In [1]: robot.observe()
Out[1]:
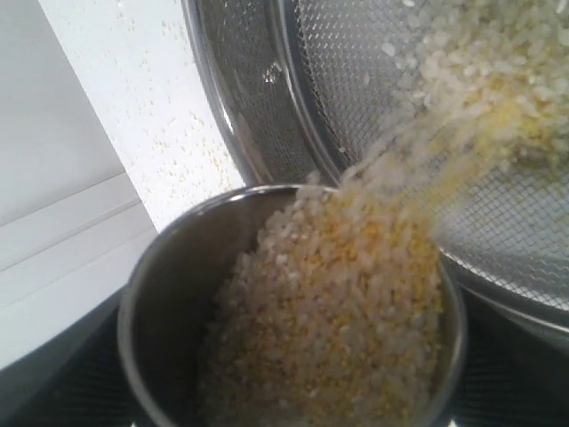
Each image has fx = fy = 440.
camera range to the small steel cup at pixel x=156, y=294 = 9.4 cm.
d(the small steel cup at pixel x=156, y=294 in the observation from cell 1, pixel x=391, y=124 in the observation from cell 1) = 10.2 cm.
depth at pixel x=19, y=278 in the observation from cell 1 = 71.8 cm.
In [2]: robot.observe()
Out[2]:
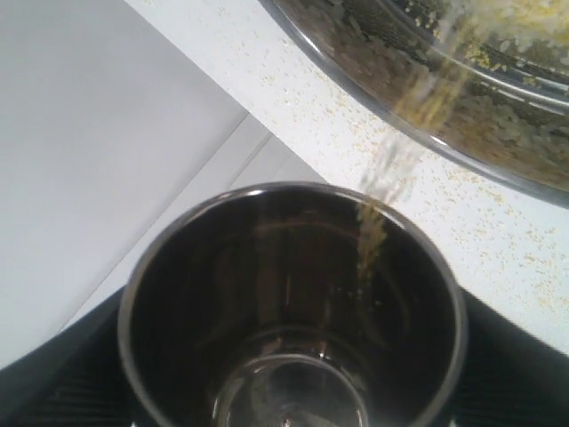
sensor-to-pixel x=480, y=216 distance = 32.5 cm.
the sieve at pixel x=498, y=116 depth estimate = 17.3 cm.
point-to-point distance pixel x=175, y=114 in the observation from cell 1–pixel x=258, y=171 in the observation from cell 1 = 15.8 cm.
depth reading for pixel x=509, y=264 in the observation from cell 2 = 35.9 cm.
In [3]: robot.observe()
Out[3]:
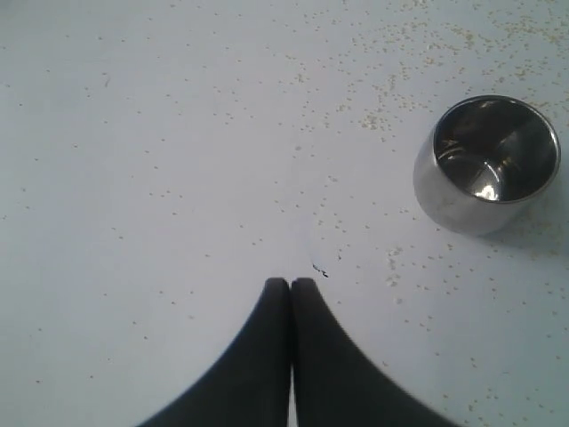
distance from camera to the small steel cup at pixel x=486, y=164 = 30.7 cm.
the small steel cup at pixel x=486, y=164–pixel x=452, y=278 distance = 8.3 cm.
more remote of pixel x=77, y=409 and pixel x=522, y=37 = Pixel x=522, y=37.
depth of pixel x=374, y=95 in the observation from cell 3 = 35.4 cm.
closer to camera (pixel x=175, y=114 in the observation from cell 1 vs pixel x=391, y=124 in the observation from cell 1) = Pixel x=391, y=124 in the observation from cell 1.
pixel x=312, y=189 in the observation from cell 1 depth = 10.5 cm.
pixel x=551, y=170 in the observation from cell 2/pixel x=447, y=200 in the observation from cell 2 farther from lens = Pixel x=447, y=200 in the observation from cell 2.
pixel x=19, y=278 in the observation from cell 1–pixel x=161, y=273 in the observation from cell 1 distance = 75.1 cm.
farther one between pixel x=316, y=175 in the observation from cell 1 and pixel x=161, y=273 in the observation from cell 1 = Pixel x=316, y=175 in the observation from cell 1.
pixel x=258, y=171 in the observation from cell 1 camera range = 16.8 cm.
